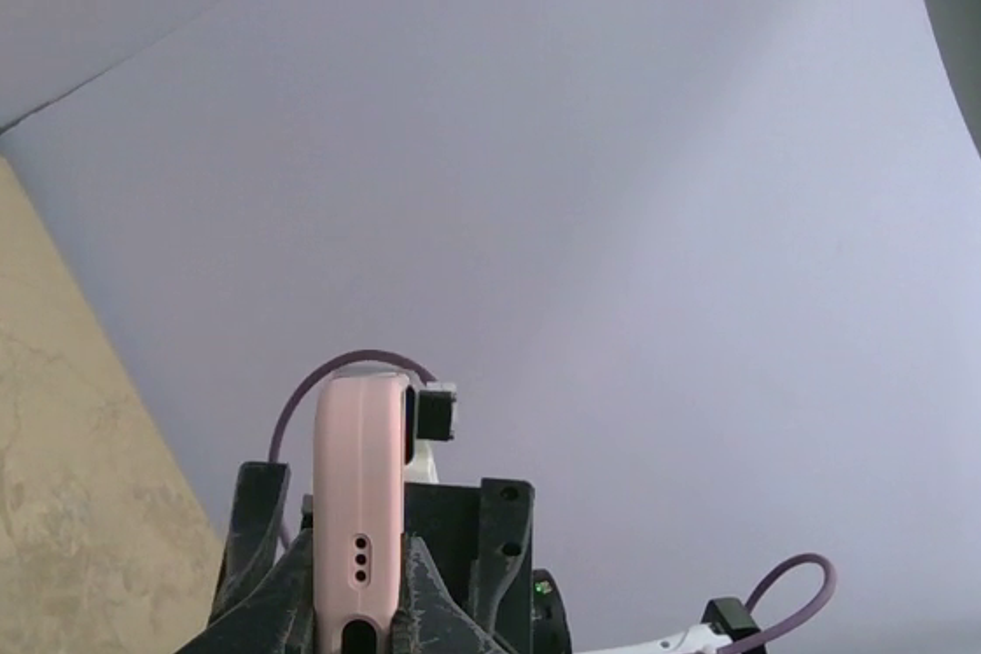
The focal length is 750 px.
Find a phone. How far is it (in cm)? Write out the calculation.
Location: (362, 424)
Endpoints: (315, 604), (395, 607)
Size in the image = √((395 − 315)² + (607 − 604)²) = 80 px
Real size ≈ 1.1 cm
Distance from the camera = focal length × real size ÷ size in the image = 750 × 1.1 ÷ 80 = 10.3 cm
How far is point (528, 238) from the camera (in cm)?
78.6
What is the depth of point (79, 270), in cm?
81.4
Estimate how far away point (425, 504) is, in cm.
32.4
